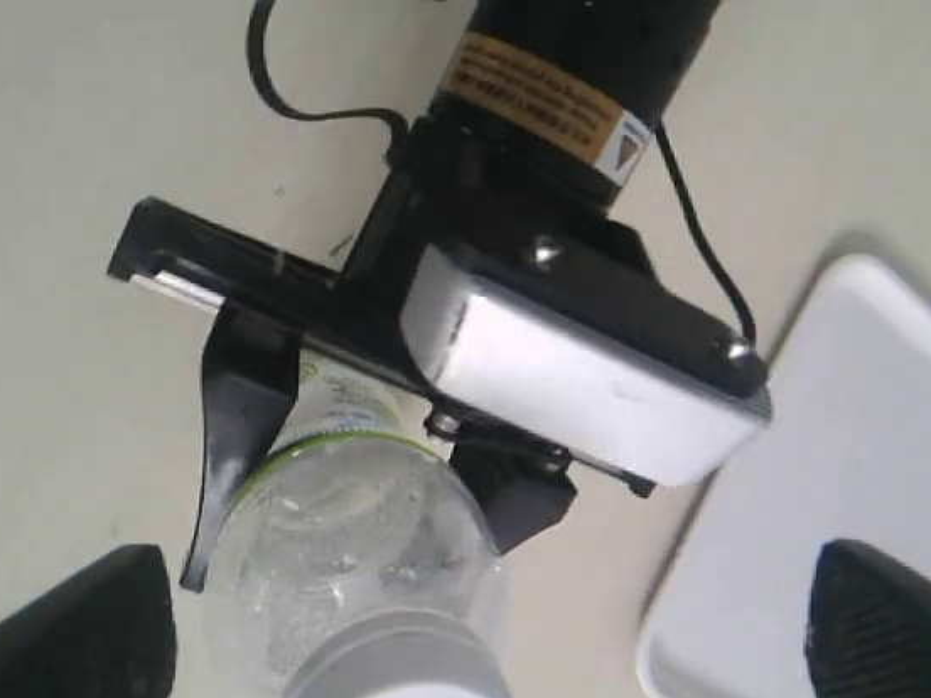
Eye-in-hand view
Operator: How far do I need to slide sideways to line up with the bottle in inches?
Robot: left by 1.0 in
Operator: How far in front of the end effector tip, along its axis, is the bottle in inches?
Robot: 1.3 in
